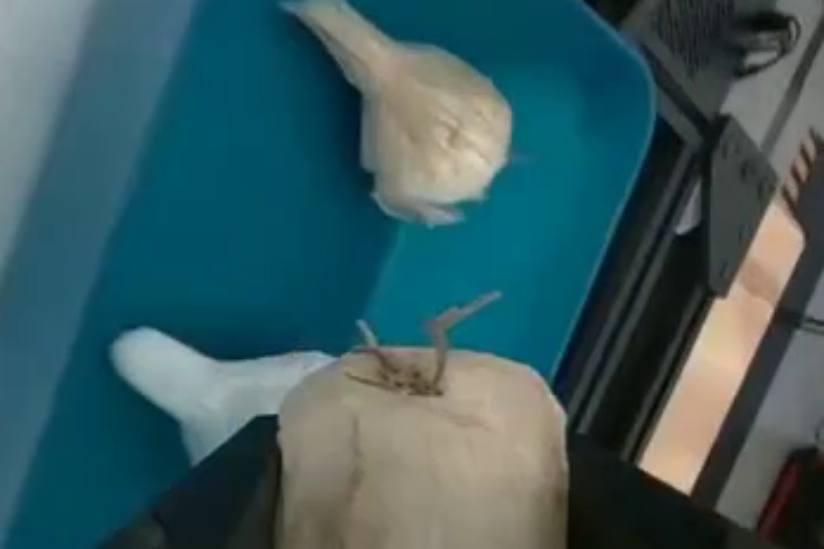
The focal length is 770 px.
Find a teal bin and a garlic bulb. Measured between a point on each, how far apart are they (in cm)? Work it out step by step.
Teal bin: at (207, 230), depth ≈ 20.0 cm
Garlic bulb: at (432, 105), depth ≈ 18.7 cm
Offset in the image plane ≈ 6.4 cm
Depth offset = 20.0 - 18.7 = 1.3 cm
Straight-line distance = √(offset in the image plane² + depth offset²) = √(6.4² + 1.3²) = 6.5 cm
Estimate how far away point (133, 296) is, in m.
0.194
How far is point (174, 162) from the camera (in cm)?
19.0
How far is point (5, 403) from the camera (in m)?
0.182
